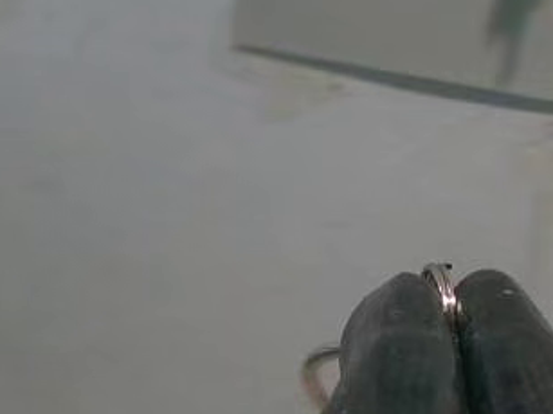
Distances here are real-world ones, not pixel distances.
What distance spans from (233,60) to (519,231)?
0.267m

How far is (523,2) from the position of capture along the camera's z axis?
490 millimetres

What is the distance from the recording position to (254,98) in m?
0.613

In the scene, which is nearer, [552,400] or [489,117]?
[552,400]

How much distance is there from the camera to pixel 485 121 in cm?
52.5

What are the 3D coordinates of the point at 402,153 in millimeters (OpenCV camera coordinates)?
(98, -41, 563)

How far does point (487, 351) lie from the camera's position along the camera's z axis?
7.1cm

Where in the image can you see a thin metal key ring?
(440, 276)

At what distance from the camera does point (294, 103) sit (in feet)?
1.960

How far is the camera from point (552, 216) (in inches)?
20.45

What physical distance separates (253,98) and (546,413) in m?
0.564

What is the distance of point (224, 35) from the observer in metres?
0.611

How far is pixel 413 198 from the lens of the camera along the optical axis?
56.9 cm

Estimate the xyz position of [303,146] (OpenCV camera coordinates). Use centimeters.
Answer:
(2.3, -4.8, 60.4)

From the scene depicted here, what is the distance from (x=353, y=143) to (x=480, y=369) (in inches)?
20.38

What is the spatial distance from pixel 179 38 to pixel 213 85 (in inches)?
1.86

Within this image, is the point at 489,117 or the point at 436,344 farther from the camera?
the point at 489,117
